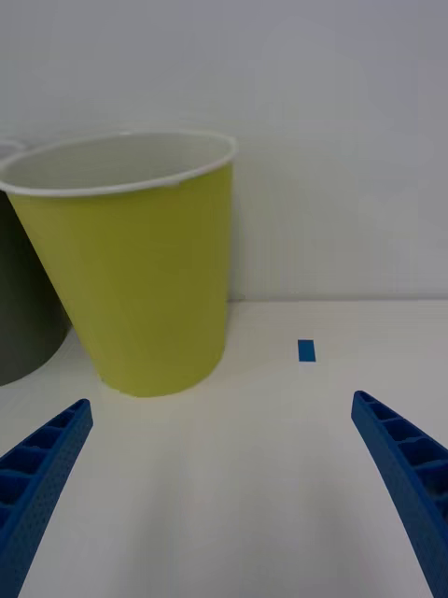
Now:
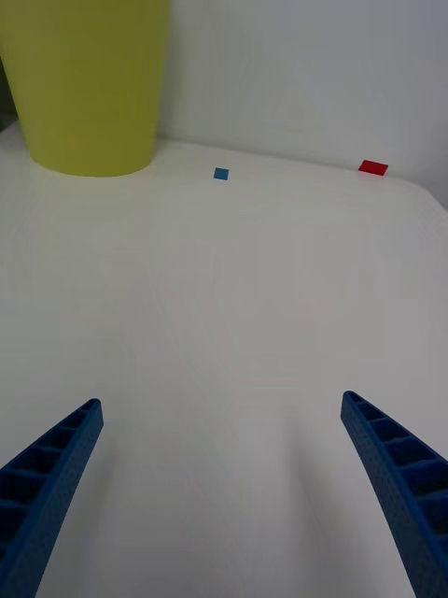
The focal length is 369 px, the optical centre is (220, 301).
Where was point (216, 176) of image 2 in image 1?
[300, 357]
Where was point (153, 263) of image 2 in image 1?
[265, 573]
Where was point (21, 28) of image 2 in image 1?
[78, 292]
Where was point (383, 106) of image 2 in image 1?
out of view
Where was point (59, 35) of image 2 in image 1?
[118, 293]
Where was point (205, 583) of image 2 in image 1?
out of view
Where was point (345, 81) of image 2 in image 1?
[435, 215]
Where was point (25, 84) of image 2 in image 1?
[86, 330]
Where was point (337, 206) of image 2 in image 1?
out of view
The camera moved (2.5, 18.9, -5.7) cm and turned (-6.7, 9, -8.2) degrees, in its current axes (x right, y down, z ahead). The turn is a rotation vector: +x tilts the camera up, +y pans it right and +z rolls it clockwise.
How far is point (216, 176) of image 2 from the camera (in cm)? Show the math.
In image 1: (300, 357)
Lens distortion: small
Without the rotation = (300, 357) rotated by (6.7, -9, 8.2) degrees = (235, 319)
Parallax in y = 319 − 176 = 143 px
Pixels from centre = 319 − 301 = 18 px
Depth = (focal length × move down − pixels from centre × move ahead) / parallax = (369 × 18.9 − 18 × (-5.7)) / 143 = (6974.1 − (-102.6)) / 143 = 7076.7 / 143 = 49.5 cm
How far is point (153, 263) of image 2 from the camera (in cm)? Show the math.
In image 1: (265, 573)
Lens distortion: small
Without the rotation = (265, 573) rotated by (6.7, -9, 8.2) degrees = (172, 511)
Parallax in y = 511 − 263 = 248 px
Pixels from centre = 511 − 301 = 210 px
Depth = (focal length × move down − pixels from centre × move ahead) / parallax = (369 × 18.9 − 210 × (-5.7)) / 248 = (6974.1 − (-1197)) / 248 = 8171.1 / 248 = 32.9 cm
